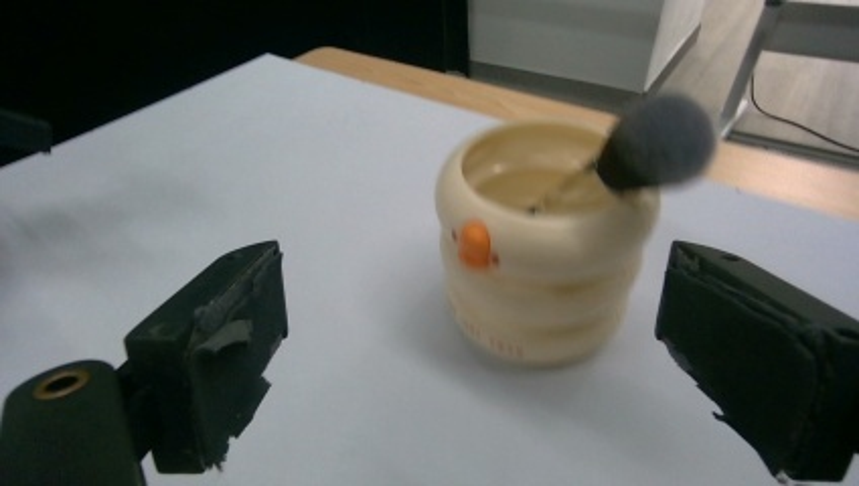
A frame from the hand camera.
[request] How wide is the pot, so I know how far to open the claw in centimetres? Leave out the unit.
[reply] 9.9
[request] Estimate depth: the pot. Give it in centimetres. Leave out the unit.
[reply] 18.5
